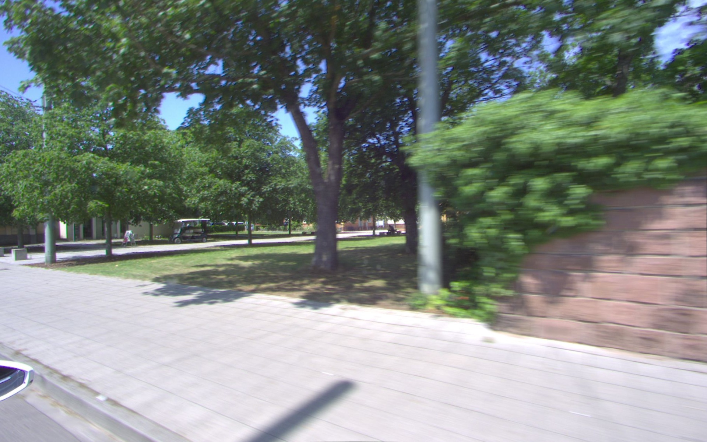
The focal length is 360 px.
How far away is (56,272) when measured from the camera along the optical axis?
11.6 meters

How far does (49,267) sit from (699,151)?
17303 millimetres

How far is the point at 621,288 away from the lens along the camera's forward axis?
11.4 ft

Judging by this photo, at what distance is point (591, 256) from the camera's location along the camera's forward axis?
3.62m

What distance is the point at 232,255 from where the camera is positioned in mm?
15210

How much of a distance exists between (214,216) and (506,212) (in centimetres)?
3563

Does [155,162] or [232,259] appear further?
[155,162]

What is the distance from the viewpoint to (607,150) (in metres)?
3.35

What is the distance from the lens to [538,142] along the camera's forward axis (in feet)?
11.2

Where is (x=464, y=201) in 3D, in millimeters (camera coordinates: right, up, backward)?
(1266, 290, -4155)

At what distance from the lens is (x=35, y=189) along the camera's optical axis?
13.9m

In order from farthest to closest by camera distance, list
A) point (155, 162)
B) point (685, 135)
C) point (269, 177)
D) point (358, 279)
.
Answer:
point (269, 177) → point (155, 162) → point (358, 279) → point (685, 135)

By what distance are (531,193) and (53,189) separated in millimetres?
17124

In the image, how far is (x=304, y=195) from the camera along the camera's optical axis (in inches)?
1123

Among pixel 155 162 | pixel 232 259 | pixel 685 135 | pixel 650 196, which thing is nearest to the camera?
pixel 685 135

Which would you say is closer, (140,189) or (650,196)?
(650,196)

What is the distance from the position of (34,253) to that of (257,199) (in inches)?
492

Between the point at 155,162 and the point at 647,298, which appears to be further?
the point at 155,162

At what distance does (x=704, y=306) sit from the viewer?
313 centimetres

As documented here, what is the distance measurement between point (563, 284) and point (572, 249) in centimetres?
35

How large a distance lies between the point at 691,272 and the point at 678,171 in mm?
864

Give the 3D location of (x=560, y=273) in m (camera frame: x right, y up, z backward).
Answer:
(2.15, -0.45, -3.75)

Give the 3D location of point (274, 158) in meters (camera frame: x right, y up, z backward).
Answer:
(-4.87, 4.06, -22.07)
